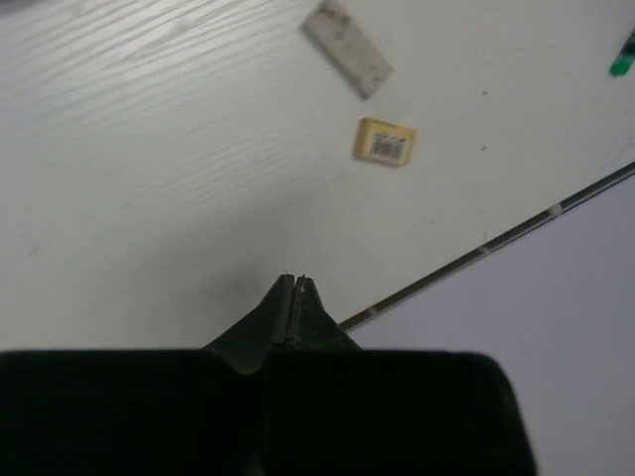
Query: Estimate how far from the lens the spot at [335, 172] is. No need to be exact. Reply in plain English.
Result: The spot at [335, 172] sits 24 centimetres from the camera.
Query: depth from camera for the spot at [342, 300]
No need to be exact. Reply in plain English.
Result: From the viewpoint of this photo, the spot at [342, 300] is 27 centimetres away.
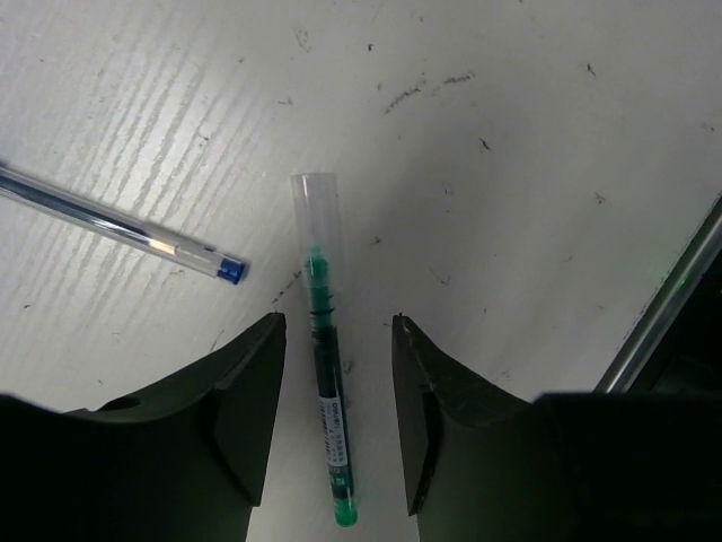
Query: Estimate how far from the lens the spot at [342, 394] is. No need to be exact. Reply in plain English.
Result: The spot at [342, 394] sits 17 centimetres from the camera.
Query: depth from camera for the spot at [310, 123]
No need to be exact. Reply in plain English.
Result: From the viewpoint of this photo, the spot at [310, 123] is 15 centimetres away.
